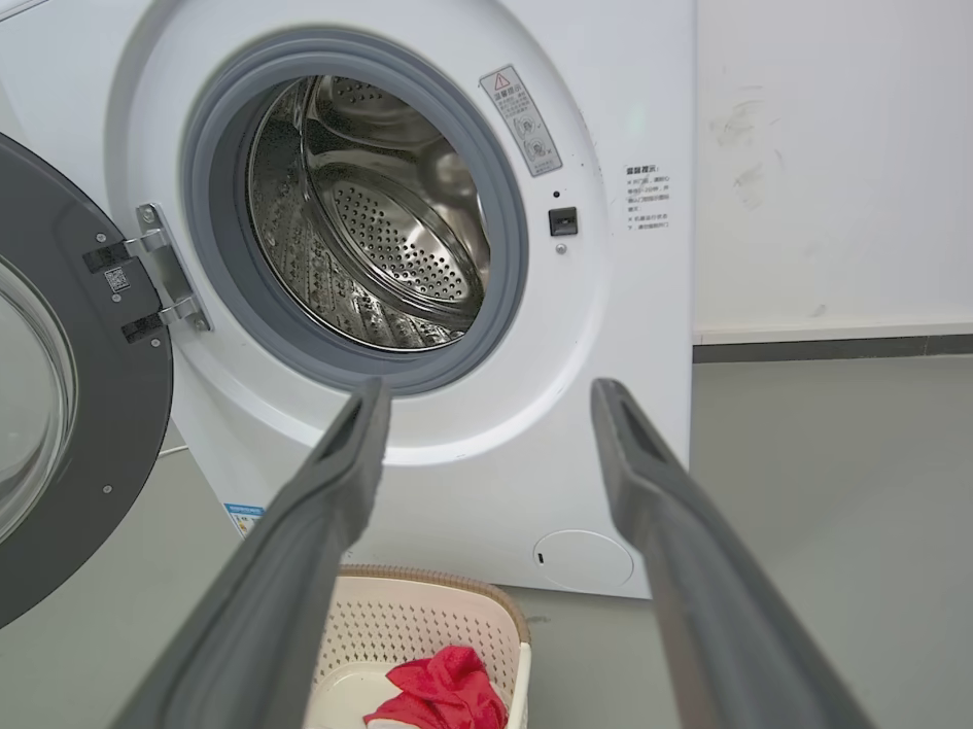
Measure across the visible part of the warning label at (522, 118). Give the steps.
Actual size ~ 8.2 cm
Edge pixels: (495, 72), (552, 171)
Apparent size = sqrt((552 - 495)**2 + (171 - 72)**2) = 114 px
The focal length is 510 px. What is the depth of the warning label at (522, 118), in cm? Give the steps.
Distance = focal length * actual size / apparent size = 510 * 8.2 / 114 = 36.7 cm
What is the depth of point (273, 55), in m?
0.40
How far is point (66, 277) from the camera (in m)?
0.44
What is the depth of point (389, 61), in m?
0.38
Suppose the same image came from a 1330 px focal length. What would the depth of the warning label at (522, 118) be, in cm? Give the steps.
Distance = focal length * actual size / apparent size = 1330 * 8.2 / 114 = 95.7 cm
